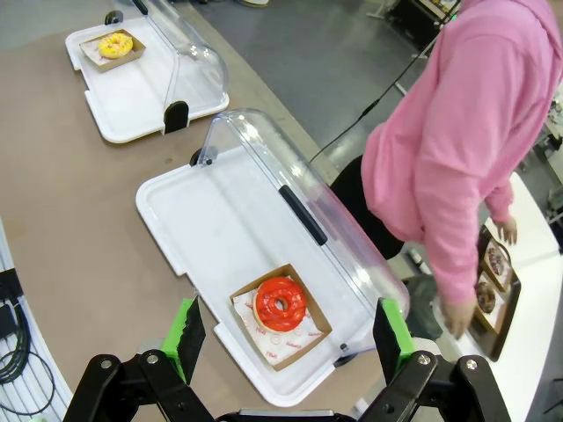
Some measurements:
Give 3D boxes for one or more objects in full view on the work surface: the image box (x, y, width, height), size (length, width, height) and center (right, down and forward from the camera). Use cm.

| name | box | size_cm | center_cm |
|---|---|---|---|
| white tray with clear lid | [136, 110, 273, 297] | [45.6, 27.1, 20.3] | [-0.8, 5.7, 48.9] |

